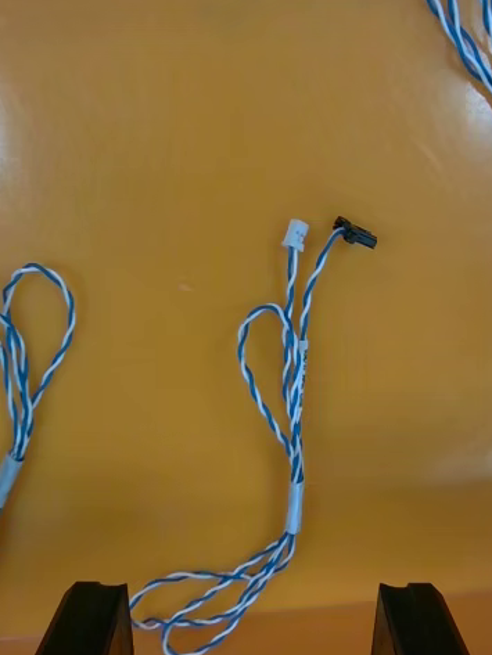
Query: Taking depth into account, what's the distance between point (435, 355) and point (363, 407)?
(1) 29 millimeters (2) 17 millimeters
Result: (1)
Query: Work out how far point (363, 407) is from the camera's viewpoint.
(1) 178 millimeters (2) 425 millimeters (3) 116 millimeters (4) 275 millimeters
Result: (1)
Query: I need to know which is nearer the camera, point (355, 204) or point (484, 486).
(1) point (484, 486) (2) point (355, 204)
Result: (2)
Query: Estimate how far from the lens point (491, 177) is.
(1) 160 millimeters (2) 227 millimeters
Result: (1)
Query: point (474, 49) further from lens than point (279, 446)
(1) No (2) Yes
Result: (1)
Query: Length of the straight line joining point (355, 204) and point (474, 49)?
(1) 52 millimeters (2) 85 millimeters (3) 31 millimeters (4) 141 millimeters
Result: (1)
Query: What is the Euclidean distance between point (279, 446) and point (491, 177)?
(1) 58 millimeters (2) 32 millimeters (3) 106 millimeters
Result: (3)
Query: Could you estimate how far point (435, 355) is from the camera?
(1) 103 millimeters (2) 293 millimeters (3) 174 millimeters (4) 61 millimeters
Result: (3)
